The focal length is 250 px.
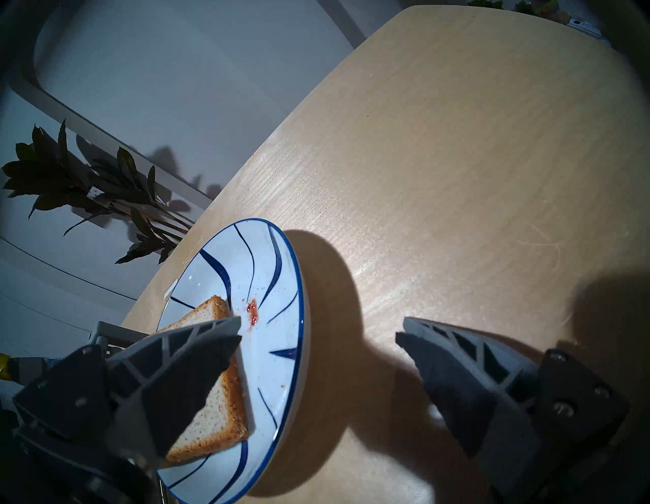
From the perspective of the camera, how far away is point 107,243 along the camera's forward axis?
1.632m

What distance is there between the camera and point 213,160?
5.115ft

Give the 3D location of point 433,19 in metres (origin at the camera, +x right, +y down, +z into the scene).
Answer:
(0.123, -0.255, 0.217)

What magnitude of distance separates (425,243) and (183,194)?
65.32 inches

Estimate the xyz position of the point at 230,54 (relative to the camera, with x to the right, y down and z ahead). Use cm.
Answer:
(-44.6, -96.2, 105.7)

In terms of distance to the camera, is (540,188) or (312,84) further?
(312,84)

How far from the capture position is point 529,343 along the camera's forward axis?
0.083m

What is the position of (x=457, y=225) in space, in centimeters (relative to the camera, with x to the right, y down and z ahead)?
(7.0, -1.4, 12.3)

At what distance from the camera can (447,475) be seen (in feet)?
0.263

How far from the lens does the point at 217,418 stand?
140 mm

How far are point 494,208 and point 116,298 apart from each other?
267.3 cm

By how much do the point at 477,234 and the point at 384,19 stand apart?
181.2 centimetres

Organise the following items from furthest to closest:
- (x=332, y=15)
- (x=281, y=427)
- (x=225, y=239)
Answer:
(x=332, y=15)
(x=225, y=239)
(x=281, y=427)

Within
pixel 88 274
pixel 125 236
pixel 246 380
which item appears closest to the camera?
pixel 246 380

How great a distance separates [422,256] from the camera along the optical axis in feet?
0.424

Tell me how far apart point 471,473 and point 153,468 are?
0.366ft

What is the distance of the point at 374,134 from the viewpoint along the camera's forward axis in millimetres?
197

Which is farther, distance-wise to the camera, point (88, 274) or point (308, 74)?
point (88, 274)

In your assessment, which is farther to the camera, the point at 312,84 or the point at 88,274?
the point at 88,274

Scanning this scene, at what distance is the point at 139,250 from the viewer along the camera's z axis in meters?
1.329

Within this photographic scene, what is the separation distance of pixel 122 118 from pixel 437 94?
5.722ft

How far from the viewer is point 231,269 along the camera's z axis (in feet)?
0.732

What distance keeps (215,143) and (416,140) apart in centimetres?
163.1
